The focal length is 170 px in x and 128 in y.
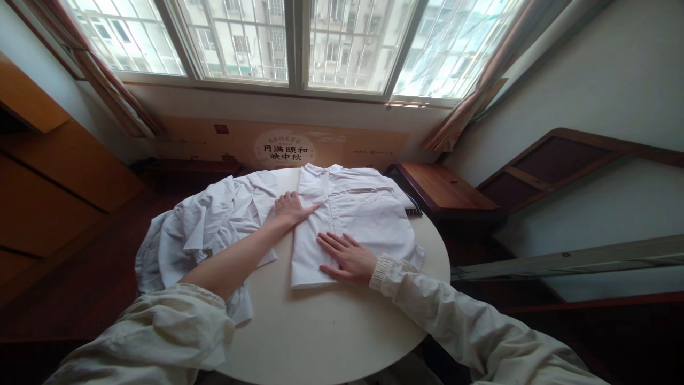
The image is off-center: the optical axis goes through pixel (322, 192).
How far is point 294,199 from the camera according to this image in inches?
21.07

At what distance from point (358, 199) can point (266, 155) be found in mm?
1269

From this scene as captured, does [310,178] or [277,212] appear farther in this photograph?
[310,178]

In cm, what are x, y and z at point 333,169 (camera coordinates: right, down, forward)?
(5.1, -13.6, 75.8)

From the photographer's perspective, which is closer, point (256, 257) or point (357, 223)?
point (256, 257)

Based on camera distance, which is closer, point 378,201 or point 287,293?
point 287,293

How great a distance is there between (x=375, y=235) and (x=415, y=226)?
0.529 ft

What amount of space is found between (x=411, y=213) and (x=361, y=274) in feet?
1.10

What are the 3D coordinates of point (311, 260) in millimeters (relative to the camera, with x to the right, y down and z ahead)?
(-27, 220, 414)

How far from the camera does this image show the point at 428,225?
54.8 centimetres

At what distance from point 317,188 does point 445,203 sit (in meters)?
0.89

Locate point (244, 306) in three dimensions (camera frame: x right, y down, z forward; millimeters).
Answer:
(-146, 283, 318)

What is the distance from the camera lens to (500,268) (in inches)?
32.12

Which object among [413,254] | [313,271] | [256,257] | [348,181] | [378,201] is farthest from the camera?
[348,181]

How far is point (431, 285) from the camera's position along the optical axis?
1.054ft

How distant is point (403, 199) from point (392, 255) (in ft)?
0.89

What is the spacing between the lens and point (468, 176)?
1.29 meters

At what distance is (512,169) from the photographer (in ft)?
3.69

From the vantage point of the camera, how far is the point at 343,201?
1.943 feet

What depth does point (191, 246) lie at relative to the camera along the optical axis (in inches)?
15.41

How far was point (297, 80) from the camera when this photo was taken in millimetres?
1139

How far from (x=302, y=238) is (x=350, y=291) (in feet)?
0.63

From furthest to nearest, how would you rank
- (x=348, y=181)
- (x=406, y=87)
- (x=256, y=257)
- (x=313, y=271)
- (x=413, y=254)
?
(x=406, y=87) > (x=348, y=181) > (x=413, y=254) > (x=313, y=271) > (x=256, y=257)
